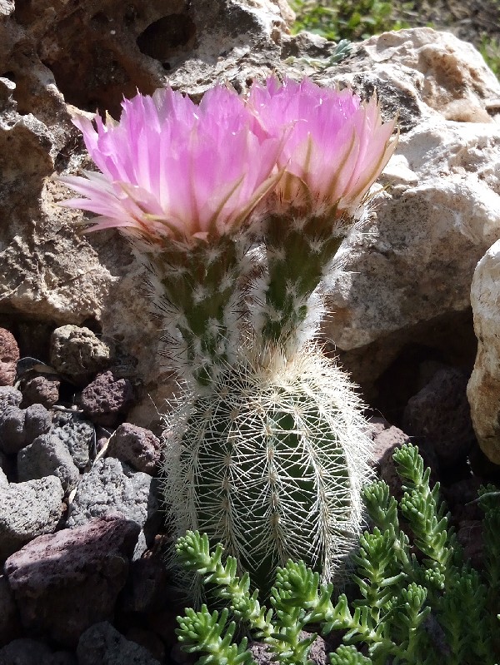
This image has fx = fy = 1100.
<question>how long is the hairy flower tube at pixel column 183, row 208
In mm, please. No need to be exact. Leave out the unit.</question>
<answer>69</answer>
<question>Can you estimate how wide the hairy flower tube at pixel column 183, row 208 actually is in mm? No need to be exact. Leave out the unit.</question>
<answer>49</answer>
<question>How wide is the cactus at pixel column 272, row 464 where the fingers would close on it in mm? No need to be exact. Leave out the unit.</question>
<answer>52</answer>
